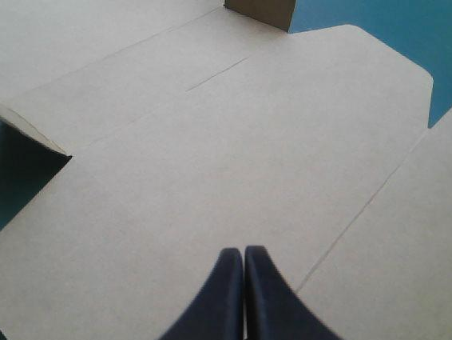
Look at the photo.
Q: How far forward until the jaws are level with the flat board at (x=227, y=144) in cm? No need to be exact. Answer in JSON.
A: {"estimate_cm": 23}
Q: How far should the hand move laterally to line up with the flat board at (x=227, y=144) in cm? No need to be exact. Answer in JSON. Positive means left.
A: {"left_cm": 1}
